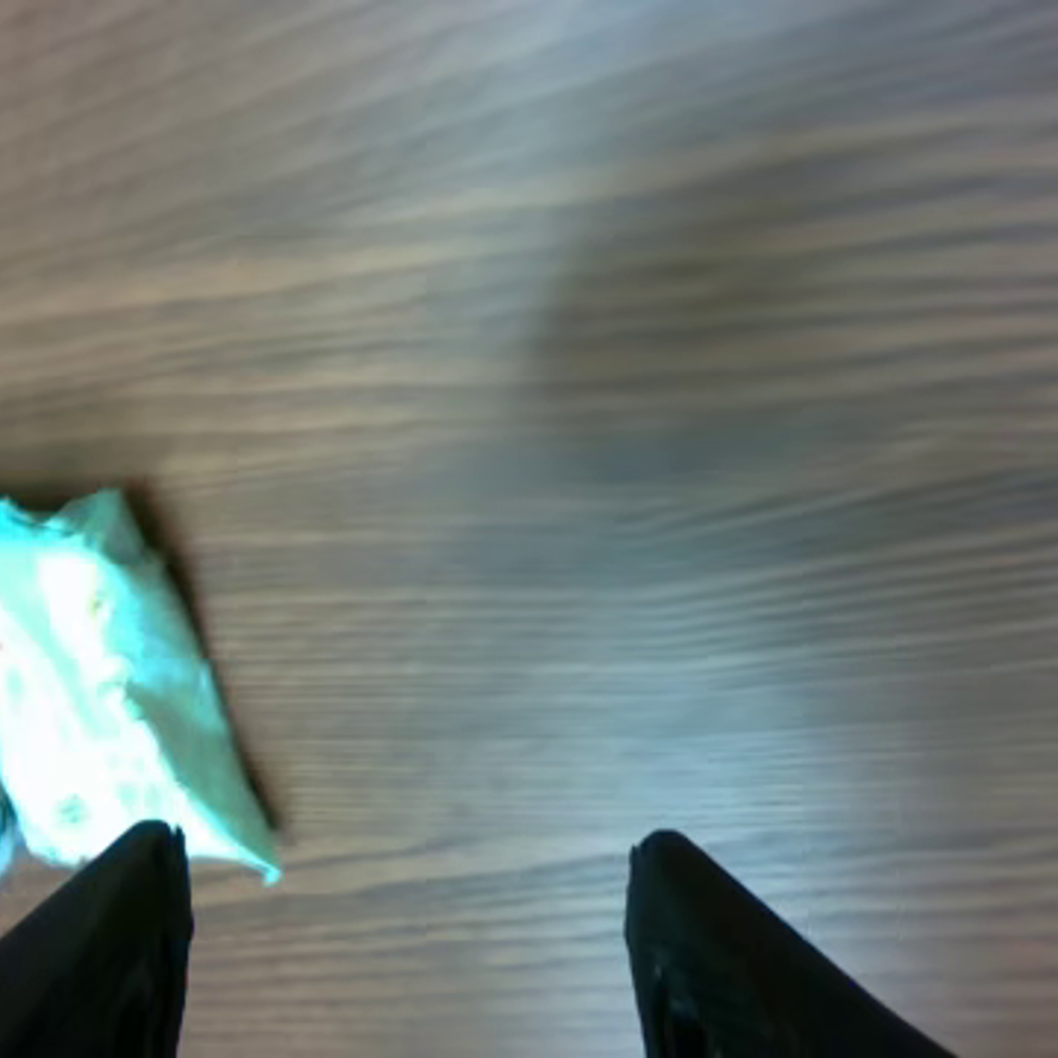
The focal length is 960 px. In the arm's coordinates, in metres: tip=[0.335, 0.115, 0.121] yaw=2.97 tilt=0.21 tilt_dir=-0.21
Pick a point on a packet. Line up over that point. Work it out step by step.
Packet: at (45, 598)
Where the gripper would land: (546, 449)
Error right in the picture ~ -0.109 m
Error up in the picture ~ -0.034 m
Picture right, in the arm's axes = (cos(yaw), sin(yaw)) = (cos(2.97), sin(2.97)) = (-0.985, 0.171)
Picture up, in the arm's axes = (-sin(yaw), cos(yaw)) = (-0.171, -0.985)
Move = error right * picture right + error up * picture up = -0.109 * (-0.985, 0.171) + (-0.034) * (-0.171, -0.985) = (0.113, 0.015) m
New position = tip + move = (0.335, 0.115) + (0.113, 0.015) = (0.448, 0.130) m
Length of the move = sqrt(0.113**2 + 0.015**2) = 0.114 m
Lined up before moving (within 0.02 m)? 0.114 >= 0.02, so no
